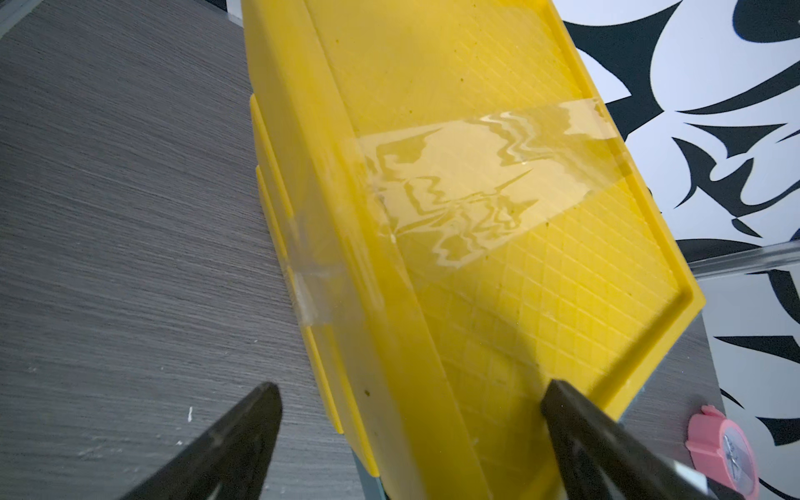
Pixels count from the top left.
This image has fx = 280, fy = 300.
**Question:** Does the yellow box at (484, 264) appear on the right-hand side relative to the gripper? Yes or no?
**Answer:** yes

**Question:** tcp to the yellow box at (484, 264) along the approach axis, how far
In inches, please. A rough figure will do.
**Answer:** 1

